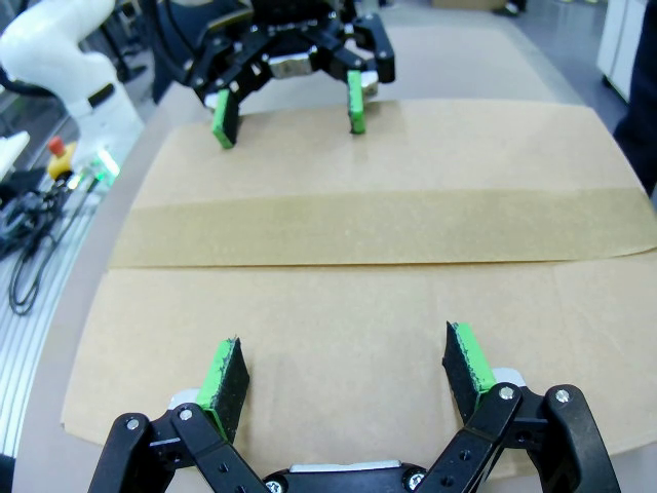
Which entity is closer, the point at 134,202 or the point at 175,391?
the point at 175,391

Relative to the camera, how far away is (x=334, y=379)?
144 mm

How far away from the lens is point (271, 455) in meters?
0.13

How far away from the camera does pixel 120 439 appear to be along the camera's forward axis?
0.265 ft

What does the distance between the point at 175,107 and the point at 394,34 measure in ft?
1.30

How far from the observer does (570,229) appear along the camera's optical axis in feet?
0.56

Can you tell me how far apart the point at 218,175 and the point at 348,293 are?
126 mm

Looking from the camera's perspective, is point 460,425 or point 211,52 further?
point 211,52

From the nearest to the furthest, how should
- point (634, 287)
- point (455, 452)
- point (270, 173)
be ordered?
1. point (455, 452)
2. point (634, 287)
3. point (270, 173)

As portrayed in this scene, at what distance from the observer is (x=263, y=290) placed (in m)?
0.17

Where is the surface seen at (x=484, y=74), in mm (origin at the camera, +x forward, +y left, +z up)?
(464, -225, 259)

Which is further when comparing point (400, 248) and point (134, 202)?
point (134, 202)

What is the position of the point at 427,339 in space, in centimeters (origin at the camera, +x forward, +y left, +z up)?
(14.8, -4.1, -3.5)

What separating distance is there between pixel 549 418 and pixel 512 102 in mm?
240

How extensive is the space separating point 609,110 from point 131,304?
2.80 meters

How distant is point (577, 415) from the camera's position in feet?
0.24

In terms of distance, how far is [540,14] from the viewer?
2.86 metres

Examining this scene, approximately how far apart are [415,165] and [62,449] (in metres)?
0.36

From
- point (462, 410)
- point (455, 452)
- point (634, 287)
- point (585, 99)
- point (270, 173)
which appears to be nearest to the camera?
point (455, 452)

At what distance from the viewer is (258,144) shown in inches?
9.73

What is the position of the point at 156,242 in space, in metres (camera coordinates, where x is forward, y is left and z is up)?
(0.198, 0.098, 0.007)

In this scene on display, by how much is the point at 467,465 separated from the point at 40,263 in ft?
2.50

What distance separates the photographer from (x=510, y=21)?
108.97 inches
